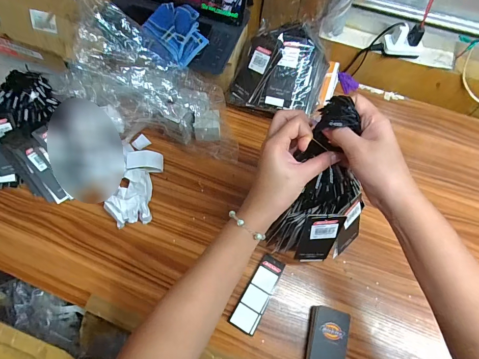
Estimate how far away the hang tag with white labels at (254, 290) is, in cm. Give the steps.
Opposite edges: (277, 260), (239, 329)
Real span ≈ 12.8 cm
Span in pixels = √((277 − 239)² + (329 − 260)²) = 79 px
Focal length ≈ 300 px
Distance = focal length × real span ÷ span in pixels = 300 × 12.8 ÷ 79 = 48.6 cm
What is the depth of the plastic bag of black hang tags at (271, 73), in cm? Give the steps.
Opposite edges: (239, 68), (328, 68)
Real span ≈ 17.0 cm
Span in pixels = 328 − 239 = 89 px
Distance = focal length × real span ÷ span in pixels = 300 × 17.0 ÷ 89 = 57.3 cm
